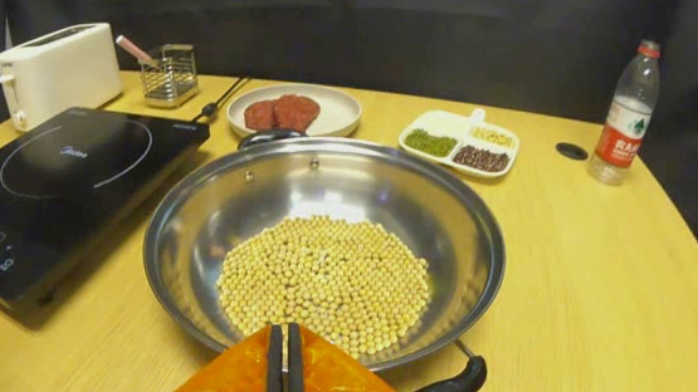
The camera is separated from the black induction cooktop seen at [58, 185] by 334mm.
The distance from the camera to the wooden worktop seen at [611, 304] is 325mm.
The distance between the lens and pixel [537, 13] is 615mm.
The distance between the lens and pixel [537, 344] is 294mm.
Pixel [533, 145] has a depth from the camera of 605mm.
